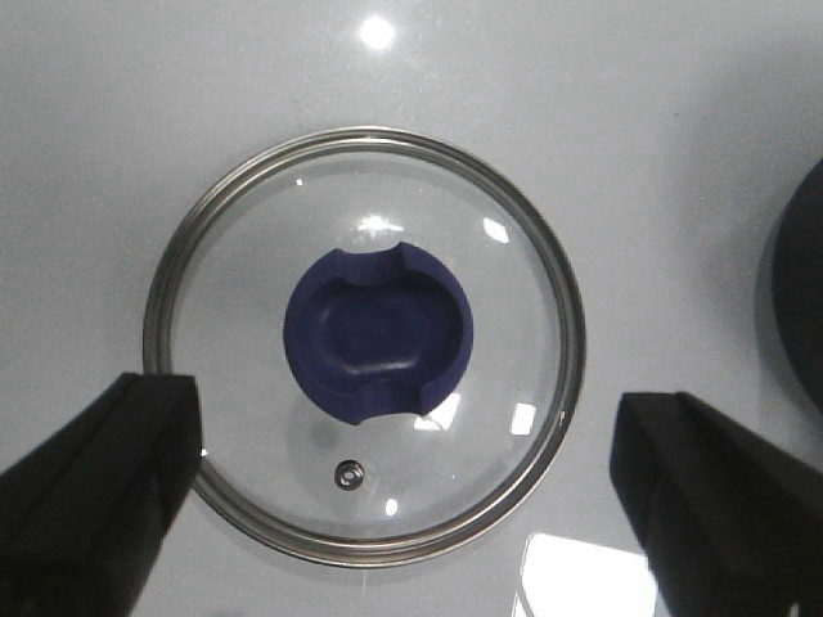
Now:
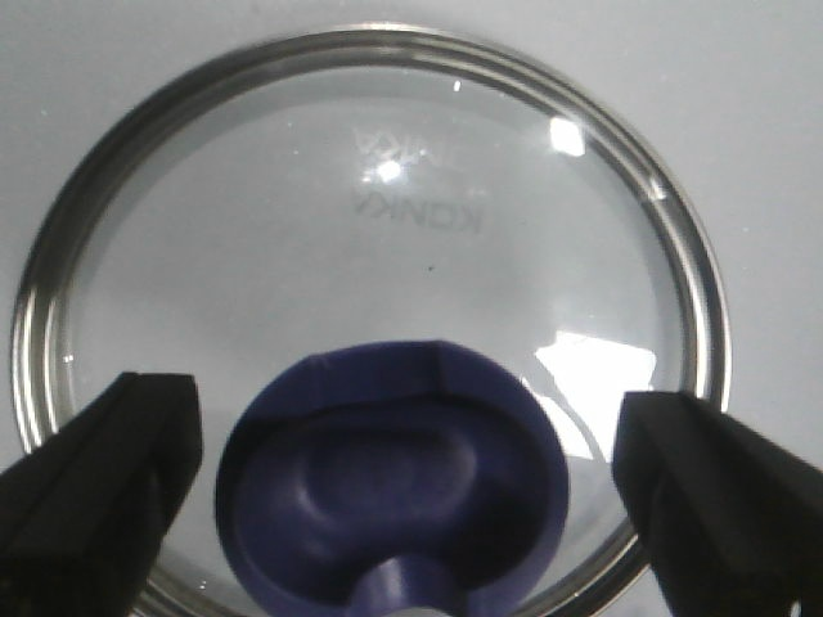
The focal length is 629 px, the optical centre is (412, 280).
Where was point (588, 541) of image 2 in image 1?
[517, 465]
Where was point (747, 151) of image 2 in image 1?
[582, 202]
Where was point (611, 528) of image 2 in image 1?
[532, 454]
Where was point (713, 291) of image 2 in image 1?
[574, 283]
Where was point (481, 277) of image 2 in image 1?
hidden
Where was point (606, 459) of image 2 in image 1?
[522, 401]
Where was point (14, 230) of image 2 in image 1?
[150, 248]
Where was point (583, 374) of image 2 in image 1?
[500, 340]
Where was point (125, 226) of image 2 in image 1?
[216, 246]
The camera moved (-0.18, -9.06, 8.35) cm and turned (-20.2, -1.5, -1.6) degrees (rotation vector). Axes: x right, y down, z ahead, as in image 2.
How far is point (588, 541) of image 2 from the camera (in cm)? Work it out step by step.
In image 1: (517, 465)
Lens distortion: small
Without the rotation = (517, 465) rotated by (20.2, 1.5, 1.6) degrees = (528, 241)
Disparity in y = 241 − 541 = -300 px
Pixels from centre = 241 − 280 = -39 px
Depth = (focal length × move down − pixels from centre × move ahead) ÷ disparity = (629 × (-9.06) − (-39) × 8.35) ÷ (-300) = (-5698.74 − (-325.65)) ÷ (-300) = -5373.09 ÷ (-300) = 17.9 cm
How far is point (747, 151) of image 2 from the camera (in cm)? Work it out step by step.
In image 1: (582, 202)
Lens distortion: small
Without the rotation = (582, 202) rotated by (20.2, 1.5, 1.6) degrees = (627, -40)
Disparity in y = -40 − 151 = -191 px
Pixels from centre = -40 − 280 = -320 px
Depth = (focal length × move down − pixels from centre × move ahead) ÷ disparity = (629 × (-9.06) − (-320) × 8.35) ÷ (-191) = (-5698.74 − (-2672)) ÷ (-191) = -3026.74 ÷ (-191) = 15.8 cm
